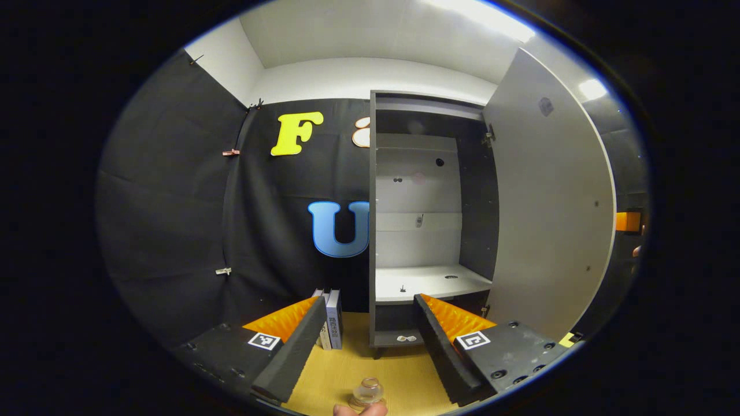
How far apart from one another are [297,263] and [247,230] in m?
0.338

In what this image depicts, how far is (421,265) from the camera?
692 mm

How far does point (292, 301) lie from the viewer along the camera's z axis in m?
0.840

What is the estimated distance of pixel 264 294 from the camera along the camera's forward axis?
0.826m

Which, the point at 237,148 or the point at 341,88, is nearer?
the point at 237,148

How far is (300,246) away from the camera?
2.799ft

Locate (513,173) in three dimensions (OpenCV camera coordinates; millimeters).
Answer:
(369, -105, 358)

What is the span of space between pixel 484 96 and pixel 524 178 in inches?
49.89

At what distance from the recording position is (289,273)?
33.25 inches

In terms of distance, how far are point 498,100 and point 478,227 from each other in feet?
1.567

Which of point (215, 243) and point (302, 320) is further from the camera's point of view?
point (215, 243)

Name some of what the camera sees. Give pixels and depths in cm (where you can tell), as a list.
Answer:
- cabinet [425, 219]: 69.8 cm
- desk [399, 375]

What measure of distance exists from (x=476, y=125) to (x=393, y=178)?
399mm

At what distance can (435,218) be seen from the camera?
697mm

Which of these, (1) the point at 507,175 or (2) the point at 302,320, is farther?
(1) the point at 507,175

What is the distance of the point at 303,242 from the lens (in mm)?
853

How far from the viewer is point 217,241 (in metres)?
0.705

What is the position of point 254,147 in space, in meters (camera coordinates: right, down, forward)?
(-0.651, -0.401, 0.848)
